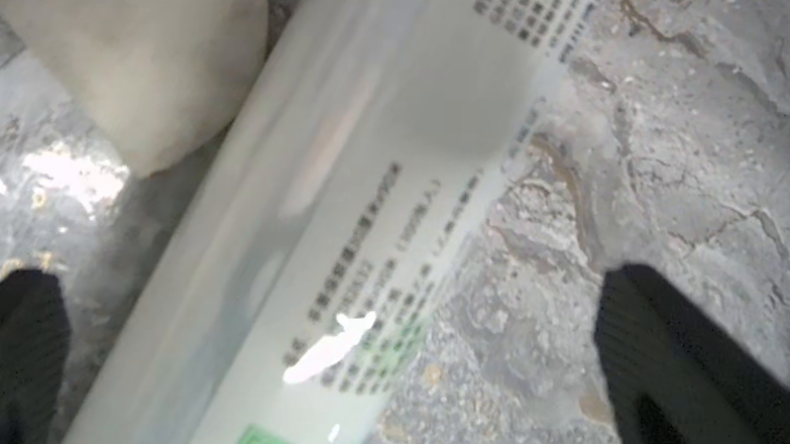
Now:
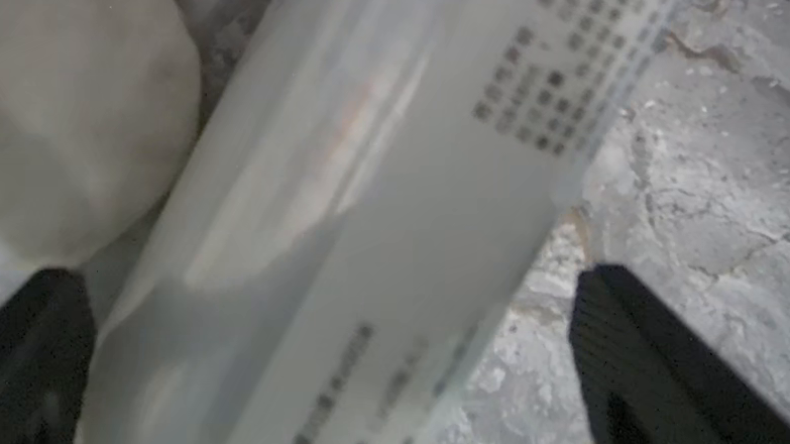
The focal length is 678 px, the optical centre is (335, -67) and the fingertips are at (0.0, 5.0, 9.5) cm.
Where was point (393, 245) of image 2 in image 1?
[417, 107]
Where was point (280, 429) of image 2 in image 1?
[332, 242]
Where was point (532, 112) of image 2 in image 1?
[515, 10]
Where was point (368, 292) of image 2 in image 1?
[399, 141]
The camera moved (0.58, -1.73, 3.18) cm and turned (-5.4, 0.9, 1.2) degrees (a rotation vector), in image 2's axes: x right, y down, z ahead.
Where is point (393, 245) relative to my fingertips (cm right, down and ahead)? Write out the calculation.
Match in image 1: (417, 107)
Lens distortion: small
Without the rotation = (417, 107) rotated by (5.4, -0.9, -1.2) degrees = (408, 38)
Parallax in y = 38 - 245 = -207 px
Pixels from centre = 38 - (-67) = 105 px
Depth = (focal length * move down - pixels from centre * move ahead) / parallax = (678 * (-1.73) - 105 * 3.18) / (-207) = (-1172.94 - 333.9) / (-207) = -1506.84 / (-207) = 7.3 cm
Right of the camera ~ 0.6 cm
Down from the camera ~ 3.1 cm
Offset = (right, down, depth) - fingertips = (0.6, 3.1, 7.3) - (0.0, 5.0, 9.5) = (0.6, -1.9, -2.2) cm
Is that point where the fingertips would close? no
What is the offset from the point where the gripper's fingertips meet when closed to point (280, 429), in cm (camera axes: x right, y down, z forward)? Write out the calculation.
Match in image 1: (332, 242)
Lens distortion: small
Without the rotation = (332, 242) rotated by (5.4, -0.9, -1.2) degrees = (327, 168)
Parallax in y = 168 - 429 = -261 px
Pixels from centre = 168 - (-67) = 235 px
Depth = (focal length * move down - pixels from centre * move ahead) / parallax = (678 * (-1.73) - 235 * 3.18) / (-261) = (-1172.94 - 747.3) / (-261) = -1920.24 / (-261) = 7.4 cm
Right of the camera ~ -0.6 cm
Down from the camera ~ 5.1 cm
Offset = (right, down, depth) - fingertips = (-0.6, 5.1, 7.4) - (0.0, 5.0, 9.5) = (-0.6, 0.1, -2.1) cm
Is that point where the fingertips would close? yes
